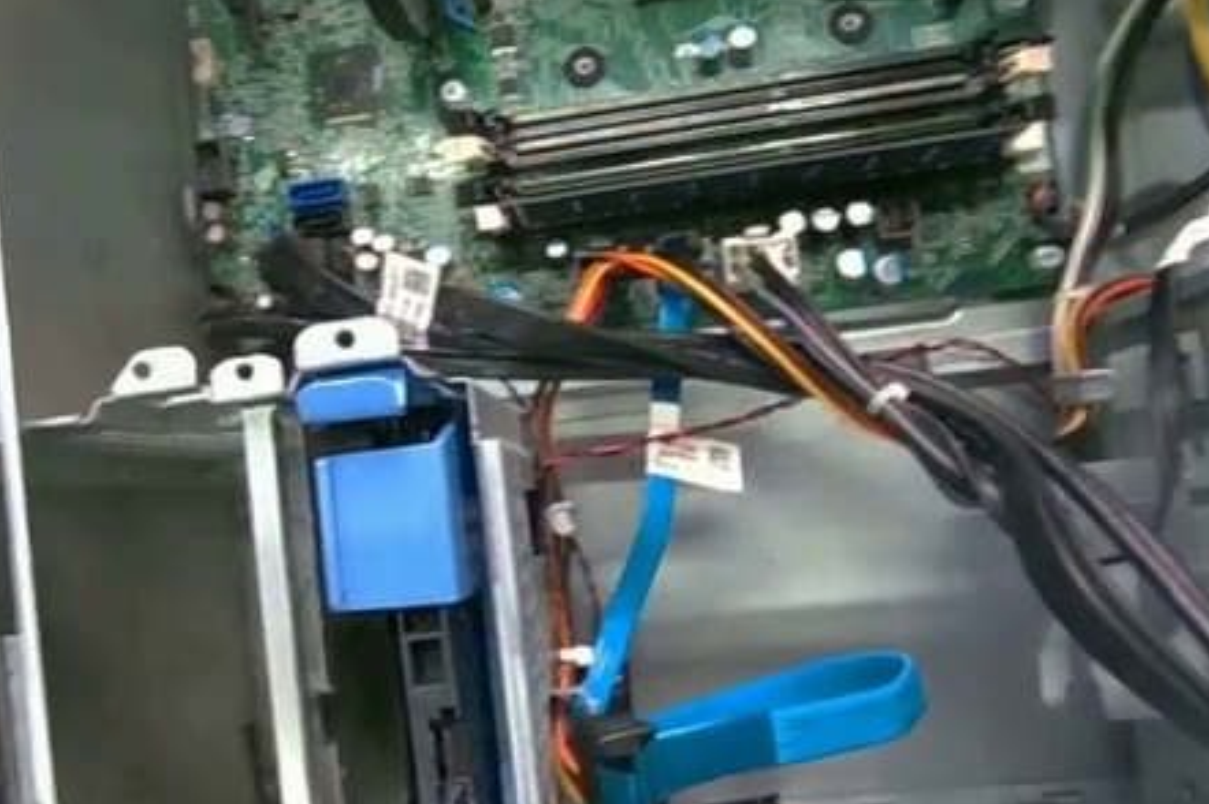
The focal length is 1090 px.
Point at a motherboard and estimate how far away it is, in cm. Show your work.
Position in the image: (512, 39)
Endpoints: (192, 56), (1046, 56)
Size in pixels = 1046 - 192 = 854 px
Actual size: about 24.1 cm
Distance from the camera = focal length * actual size / size in pixels = 1090 * 24.1 / 854 = 30.8 cm
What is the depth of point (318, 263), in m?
0.267
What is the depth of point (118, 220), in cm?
26.5
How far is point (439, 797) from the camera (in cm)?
18.2
